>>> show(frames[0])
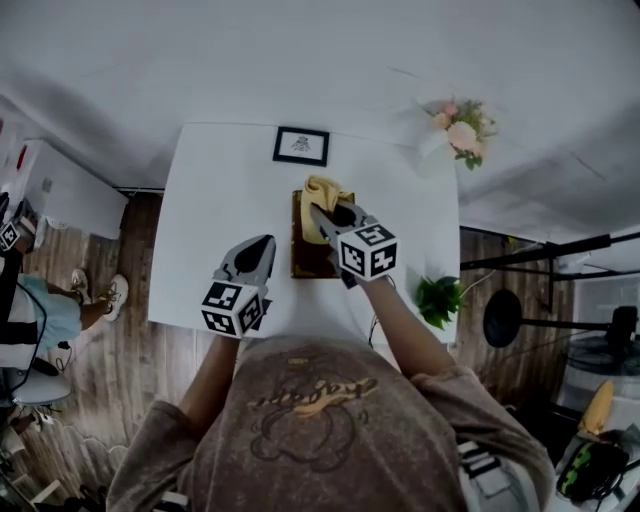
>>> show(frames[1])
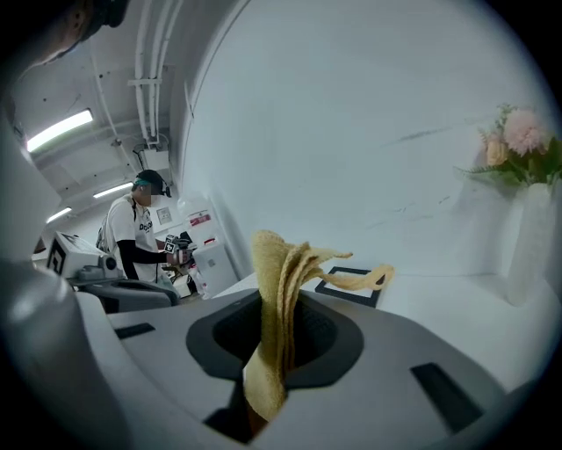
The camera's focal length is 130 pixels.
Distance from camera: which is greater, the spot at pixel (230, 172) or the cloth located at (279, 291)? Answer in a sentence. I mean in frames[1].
The spot at pixel (230, 172), it's more distant.
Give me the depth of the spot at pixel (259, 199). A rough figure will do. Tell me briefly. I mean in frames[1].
Depth: 0.59 m.
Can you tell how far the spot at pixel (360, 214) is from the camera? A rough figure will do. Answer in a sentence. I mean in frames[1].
It's about 0.30 m away.
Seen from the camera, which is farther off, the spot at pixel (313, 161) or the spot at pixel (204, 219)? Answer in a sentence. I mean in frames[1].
The spot at pixel (204, 219) is the farther one.
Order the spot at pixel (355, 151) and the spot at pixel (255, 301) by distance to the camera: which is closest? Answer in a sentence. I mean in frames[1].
The nearer one is the spot at pixel (255, 301).
